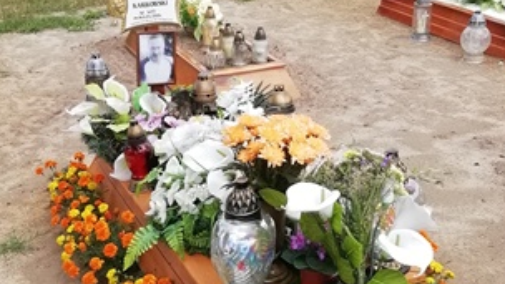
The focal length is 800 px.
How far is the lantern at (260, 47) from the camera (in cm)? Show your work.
Edge pixels: (259, 26), (259, 63)
Physical span ≈ 20.6 cm
Span in the image = 63 - 26 = 37 px
Distance = focal length · physical span / span in the image = 800 · 20.6 / 37 = 445.4 cm
